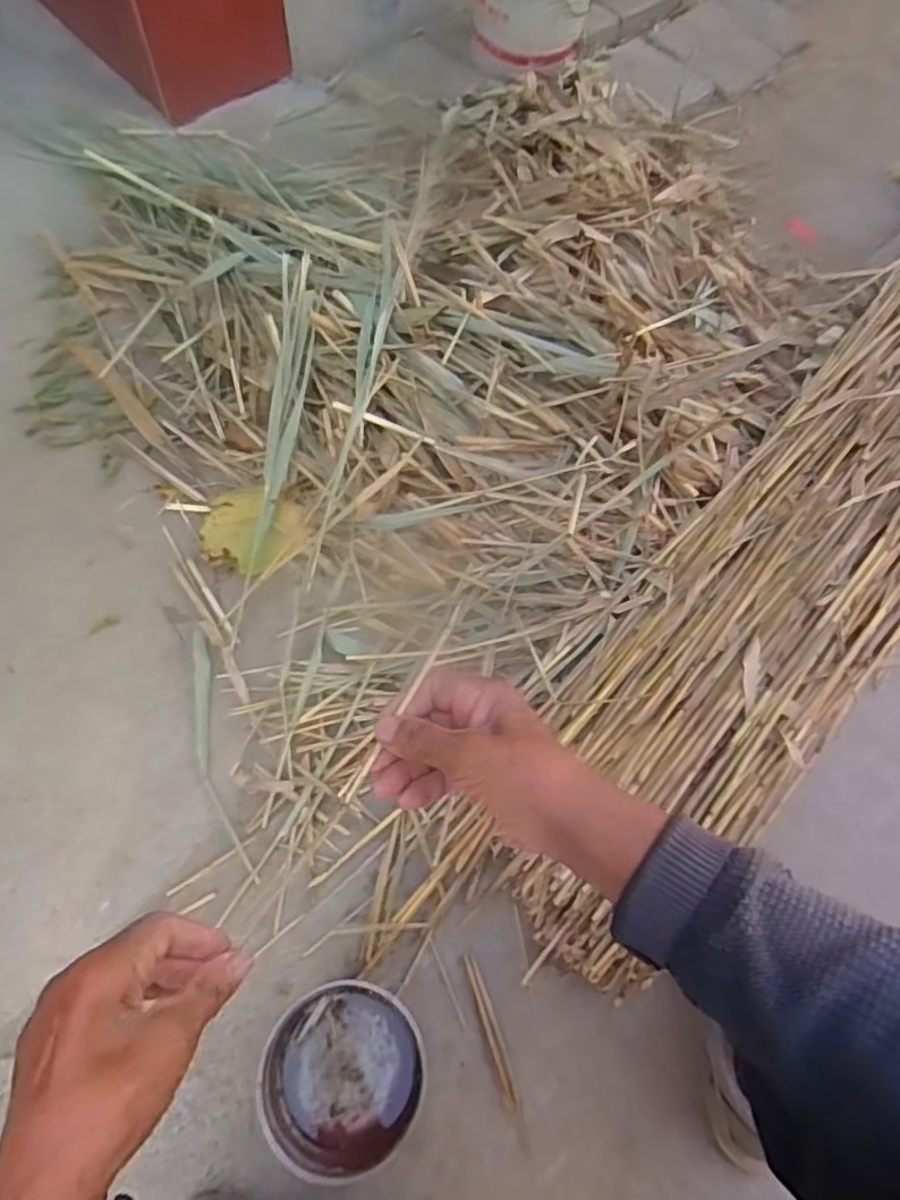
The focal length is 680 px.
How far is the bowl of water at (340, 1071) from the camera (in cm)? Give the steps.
Opposite edges: (341, 979), (340, 1185)
Real span ≈ 21.2 cm
Span in the image = √((341 − 340)² + (1185 − 979)²) = 206 px
Depth = focal length × real span ÷ span in the image = 680 × 21.2 ÷ 206 = 70.0 cm
